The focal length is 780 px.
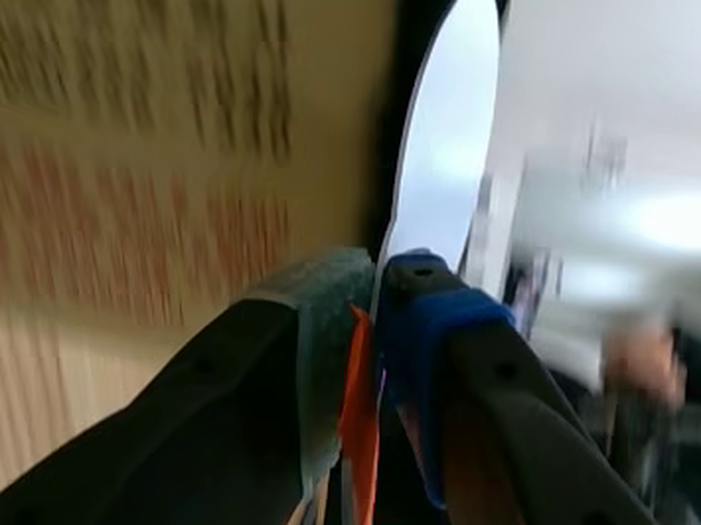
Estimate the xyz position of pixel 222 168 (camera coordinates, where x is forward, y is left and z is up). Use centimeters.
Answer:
(14.4, 2.3, 1.7)

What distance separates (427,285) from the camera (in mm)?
109

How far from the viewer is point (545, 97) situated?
240.5 cm

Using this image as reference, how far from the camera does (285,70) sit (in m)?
0.129

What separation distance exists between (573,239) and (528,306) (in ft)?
0.926

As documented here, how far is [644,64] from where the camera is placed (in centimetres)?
201.8

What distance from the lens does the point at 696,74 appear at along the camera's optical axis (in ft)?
6.499

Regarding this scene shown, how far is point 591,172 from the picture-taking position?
2.467 meters

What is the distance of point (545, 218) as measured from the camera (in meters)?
2.571

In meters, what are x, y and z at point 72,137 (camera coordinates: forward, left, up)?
(0.152, 0.052, 0.024)

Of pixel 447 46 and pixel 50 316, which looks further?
pixel 50 316

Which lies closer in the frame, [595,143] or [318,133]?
[318,133]

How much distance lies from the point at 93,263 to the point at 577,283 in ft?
8.599

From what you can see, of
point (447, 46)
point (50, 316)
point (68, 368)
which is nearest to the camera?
point (447, 46)

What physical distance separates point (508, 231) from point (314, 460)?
245.8cm

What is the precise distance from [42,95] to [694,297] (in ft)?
8.999

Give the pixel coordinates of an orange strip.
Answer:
(358, 433)

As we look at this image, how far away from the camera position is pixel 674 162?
2362 mm
